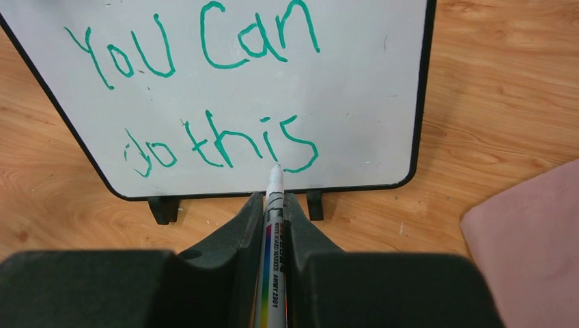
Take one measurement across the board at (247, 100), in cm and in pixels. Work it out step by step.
True size ≈ 30.2 cm
Edge pixels: (51, 100), (423, 100)
Size in the image = 423 - 51 = 372 px
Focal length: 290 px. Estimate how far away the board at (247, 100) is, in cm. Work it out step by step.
Depth = focal length · true size / size in the image = 290 · 30.2 / 372 = 23.5 cm
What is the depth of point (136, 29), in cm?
20.8
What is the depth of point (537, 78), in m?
0.300
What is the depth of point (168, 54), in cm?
21.5
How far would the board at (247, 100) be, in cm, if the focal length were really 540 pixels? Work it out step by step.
Depth = focal length · true size / size in the image = 540 · 30.2 / 372 = 43.8 cm
